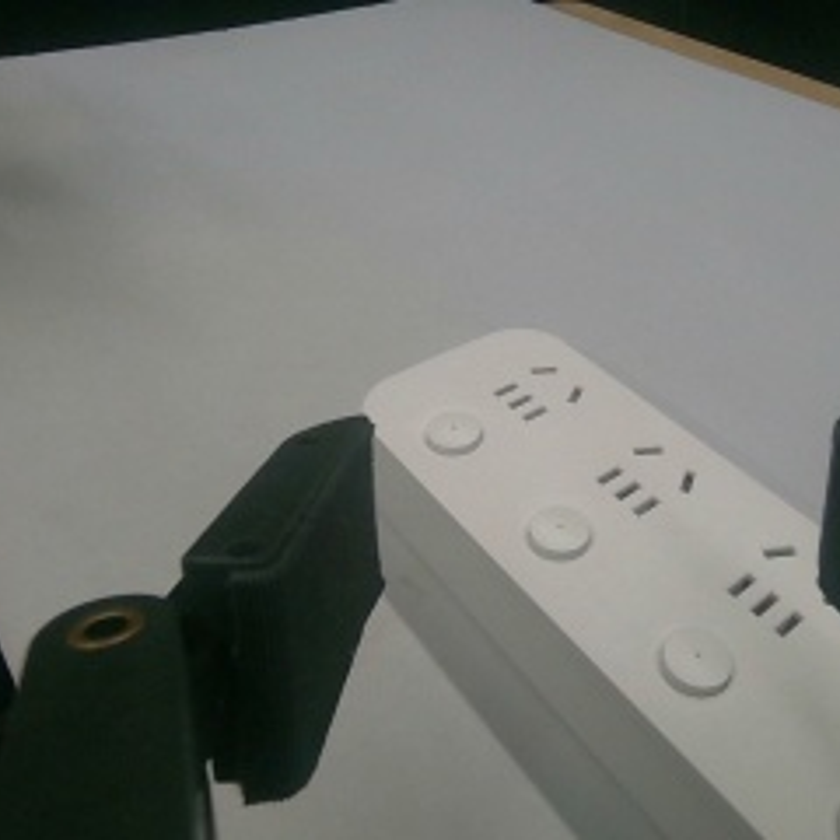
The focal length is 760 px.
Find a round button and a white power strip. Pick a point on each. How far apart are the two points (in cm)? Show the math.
Round button: pixel (694, 656), depth ≈ 15.2 cm
White power strip: pixel (691, 701), depth ≈ 14.7 cm
Offset in the image plane ≈ 0.7 cm
Depth offset = 15.2 - 14.7 = 0.5 cm
Total distance = sqrt(offset in the image plane^2 + depth offset^2) = sqrt(0.7^2 + 0.5^2) = 0.9 cm
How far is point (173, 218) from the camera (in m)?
0.342
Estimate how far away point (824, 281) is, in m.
0.324
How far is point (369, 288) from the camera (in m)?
0.305
